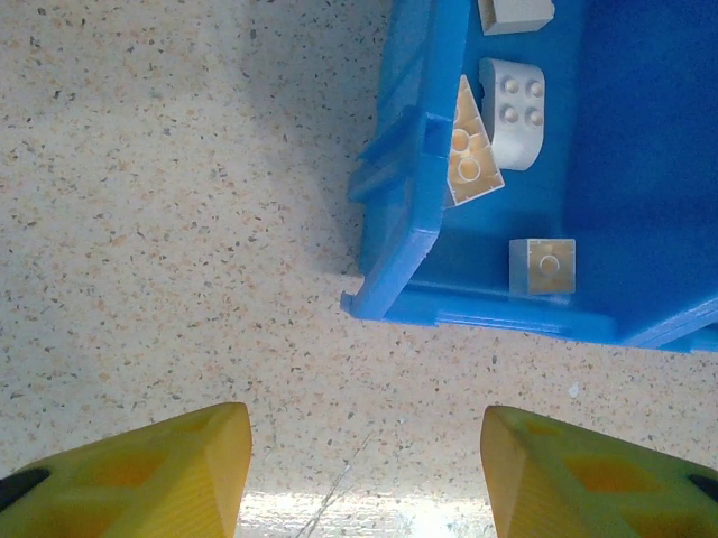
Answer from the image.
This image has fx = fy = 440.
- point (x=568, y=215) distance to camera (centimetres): 27.2
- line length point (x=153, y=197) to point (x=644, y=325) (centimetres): 25.3
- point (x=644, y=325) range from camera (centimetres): 21.1
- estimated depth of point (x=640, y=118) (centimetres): 23.0
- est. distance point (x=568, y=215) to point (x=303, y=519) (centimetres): 23.9
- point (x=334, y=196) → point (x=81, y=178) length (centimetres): 12.7
